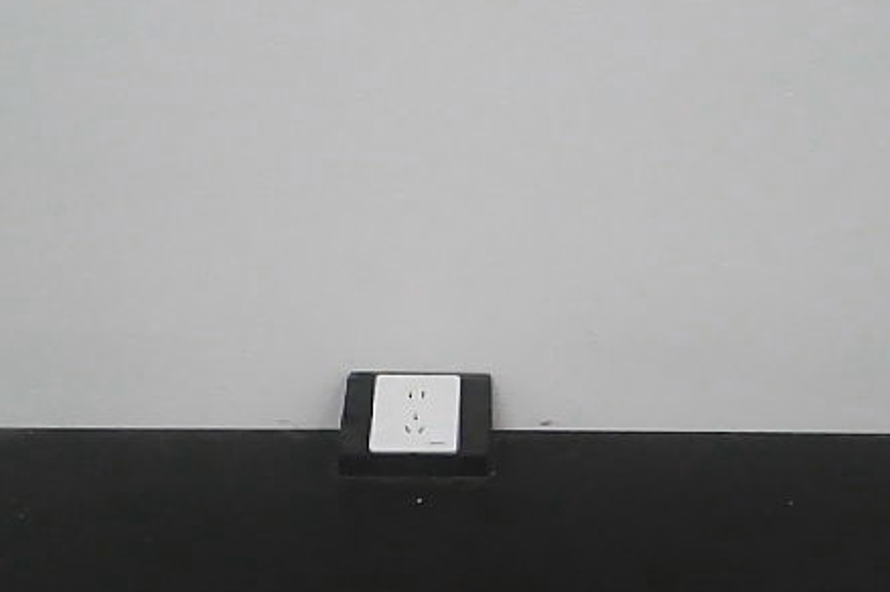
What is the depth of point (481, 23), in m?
0.881
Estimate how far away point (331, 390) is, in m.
1.036
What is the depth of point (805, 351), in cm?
101.2
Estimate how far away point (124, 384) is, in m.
1.038
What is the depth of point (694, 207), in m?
0.947
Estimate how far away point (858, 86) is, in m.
0.907
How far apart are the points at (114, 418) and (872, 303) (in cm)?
78.9
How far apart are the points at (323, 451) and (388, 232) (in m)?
0.237
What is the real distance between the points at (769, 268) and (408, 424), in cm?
38.3
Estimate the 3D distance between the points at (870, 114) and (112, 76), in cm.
69.5
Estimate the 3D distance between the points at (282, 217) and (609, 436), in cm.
39.7
